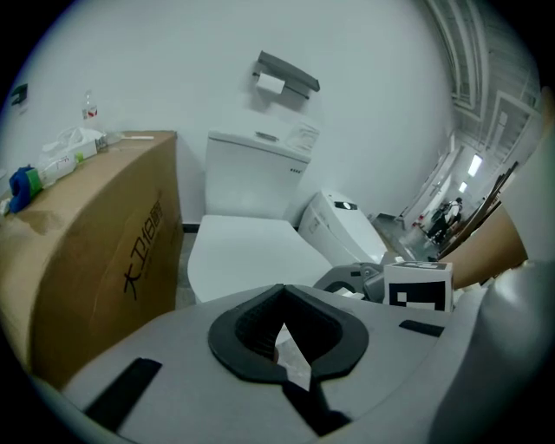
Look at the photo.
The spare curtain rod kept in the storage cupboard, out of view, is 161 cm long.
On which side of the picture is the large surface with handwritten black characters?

The left side

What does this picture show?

A wide-angle view of a white toilet with its lid down against a white wall, with a cardboard box on the left and a toilet paper holder above.

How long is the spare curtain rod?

The spare curtain rod is 161 cm long.

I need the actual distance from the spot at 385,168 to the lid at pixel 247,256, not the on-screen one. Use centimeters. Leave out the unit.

139.0

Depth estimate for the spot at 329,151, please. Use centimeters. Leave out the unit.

74.2

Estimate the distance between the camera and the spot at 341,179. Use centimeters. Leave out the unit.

92.9

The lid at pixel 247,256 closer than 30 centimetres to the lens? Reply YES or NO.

NO

